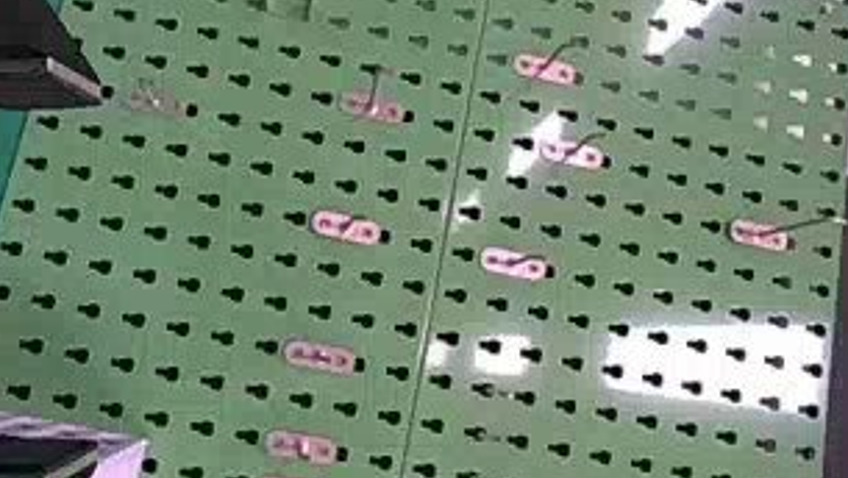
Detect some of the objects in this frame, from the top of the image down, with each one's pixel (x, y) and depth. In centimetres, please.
- pink pegboard hook: [529, 65]; 74.4 cm
- pink pegboard hook: [360, 104]; 71.7 cm
- pink pegboard hook: [582, 154]; 73.3 cm
- pink pegboard hook: [335, 226]; 69.4 cm
- pink pegboard hook: [752, 234]; 73.7 cm
- pink pegboard hook: [510, 262]; 70.8 cm
- pink pegboard hook: [298, 351]; 67.7 cm
- pink pegboard hook: [279, 443]; 66.1 cm

